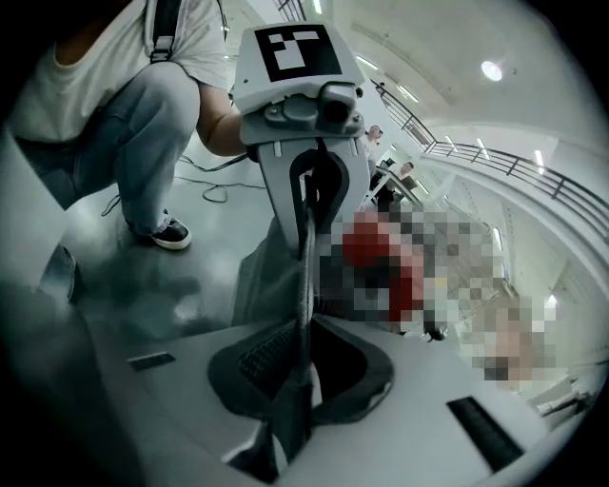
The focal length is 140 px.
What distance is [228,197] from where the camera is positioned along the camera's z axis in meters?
0.711

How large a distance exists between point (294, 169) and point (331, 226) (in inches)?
2.20

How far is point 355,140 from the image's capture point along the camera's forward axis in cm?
10.6

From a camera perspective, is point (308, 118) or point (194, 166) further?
point (194, 166)

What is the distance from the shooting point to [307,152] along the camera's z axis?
0.104m

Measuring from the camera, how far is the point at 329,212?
116 millimetres

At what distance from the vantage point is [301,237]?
0.117 meters

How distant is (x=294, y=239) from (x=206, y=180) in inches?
34.96

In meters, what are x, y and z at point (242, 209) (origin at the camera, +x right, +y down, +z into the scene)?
(-0.329, -0.173, 0.704)

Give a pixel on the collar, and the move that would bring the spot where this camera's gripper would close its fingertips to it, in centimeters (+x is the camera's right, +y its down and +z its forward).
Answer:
[306,277], offset (0.8, -2.5, 0.8)

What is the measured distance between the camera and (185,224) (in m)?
0.477

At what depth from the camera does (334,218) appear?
11.8cm

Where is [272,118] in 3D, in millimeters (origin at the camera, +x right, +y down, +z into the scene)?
(-24, -91, 85)

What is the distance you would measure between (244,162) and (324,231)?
1285 millimetres

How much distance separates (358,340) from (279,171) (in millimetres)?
123

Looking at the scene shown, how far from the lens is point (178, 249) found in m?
0.403

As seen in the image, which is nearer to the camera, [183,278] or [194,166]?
[183,278]

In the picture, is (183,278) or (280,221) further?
(183,278)
